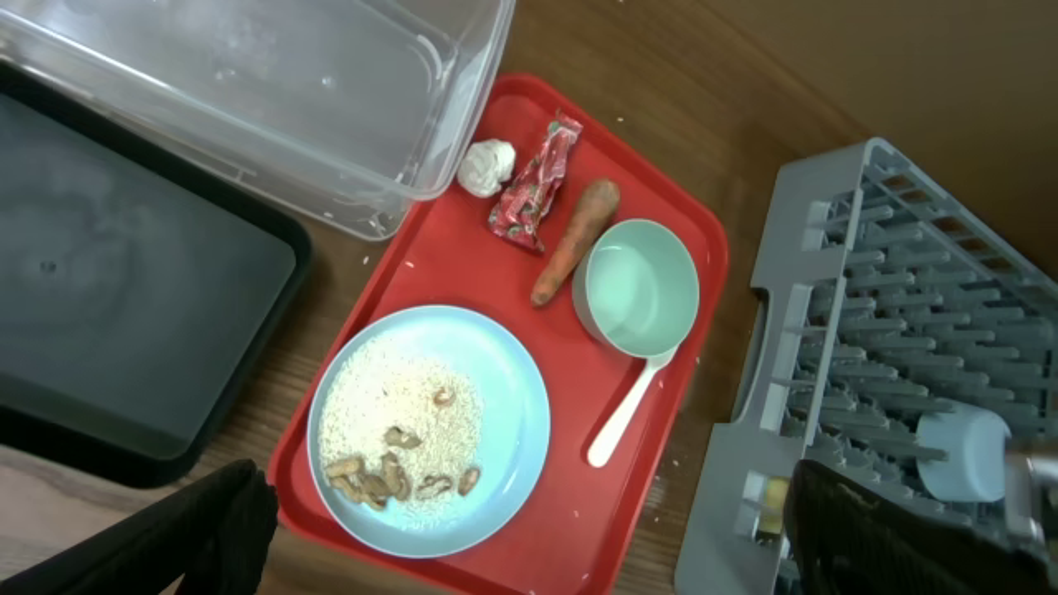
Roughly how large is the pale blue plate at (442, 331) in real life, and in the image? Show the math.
Physical span ≈ 18.3 cm
Edges: (428, 306), (428, 556)
Span in the image = 556 - 306 = 250 px
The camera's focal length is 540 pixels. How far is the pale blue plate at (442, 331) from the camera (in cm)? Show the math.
Distance from the camera = focal length · physical span / span in the image = 540 · 18.3 / 250 = 39.5 cm
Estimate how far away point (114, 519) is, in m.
0.332
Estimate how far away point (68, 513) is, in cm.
32.3
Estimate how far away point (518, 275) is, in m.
0.461
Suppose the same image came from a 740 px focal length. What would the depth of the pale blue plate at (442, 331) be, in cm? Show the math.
Distance from the camera = focal length · physical span / span in the image = 740 · 18.3 / 250 = 54.2 cm
